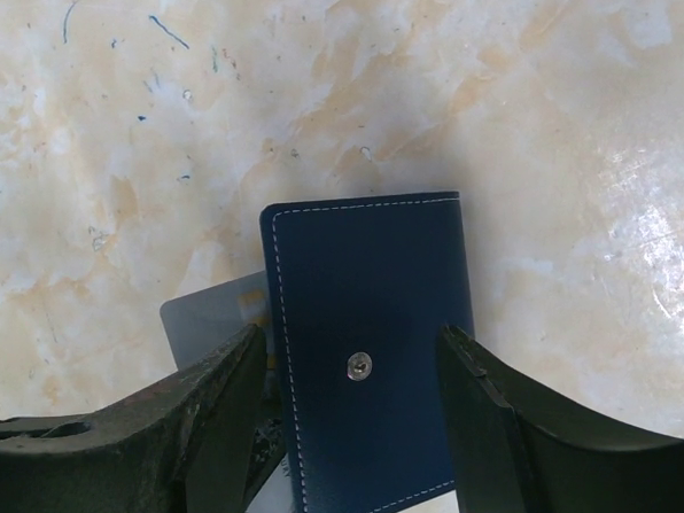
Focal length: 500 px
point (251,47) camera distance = 21 centimetres.
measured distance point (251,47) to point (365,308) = 12 centimetres.
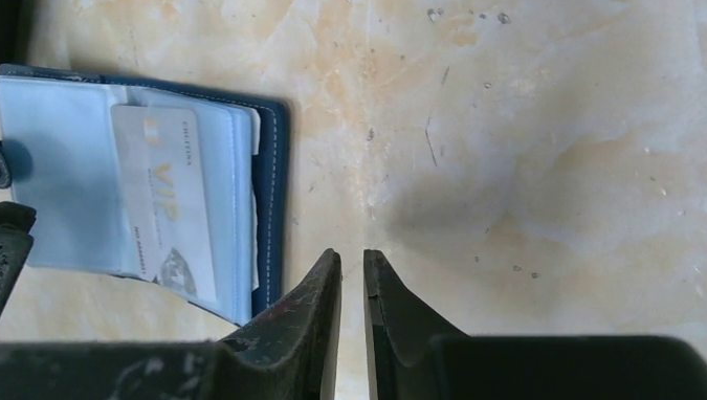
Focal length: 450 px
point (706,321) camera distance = 12 centimetres.
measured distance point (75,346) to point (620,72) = 13 centimetres.
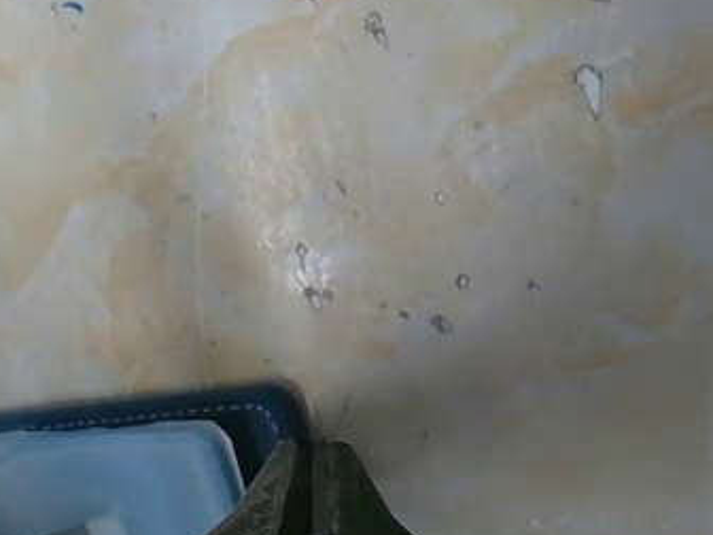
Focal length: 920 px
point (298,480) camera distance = 12 centimetres.
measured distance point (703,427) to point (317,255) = 6 centimetres.
